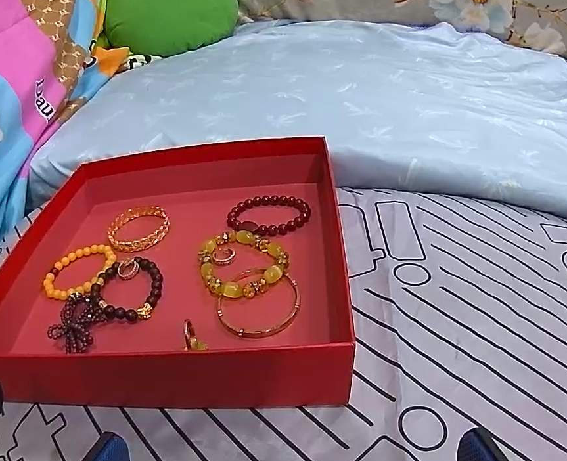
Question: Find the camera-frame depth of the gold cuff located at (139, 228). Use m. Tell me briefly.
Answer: 0.345 meters from the camera.

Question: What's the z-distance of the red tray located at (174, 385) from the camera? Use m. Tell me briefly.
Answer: 0.183 meters or so.

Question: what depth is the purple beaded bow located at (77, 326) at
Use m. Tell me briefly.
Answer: Somewhere near 0.241 meters.

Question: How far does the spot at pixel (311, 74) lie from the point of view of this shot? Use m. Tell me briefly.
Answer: Around 0.600 meters.

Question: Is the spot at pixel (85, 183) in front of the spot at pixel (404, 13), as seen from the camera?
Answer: yes

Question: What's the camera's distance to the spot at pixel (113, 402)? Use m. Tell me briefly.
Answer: The camera is 0.196 meters from the spot at pixel (113, 402).

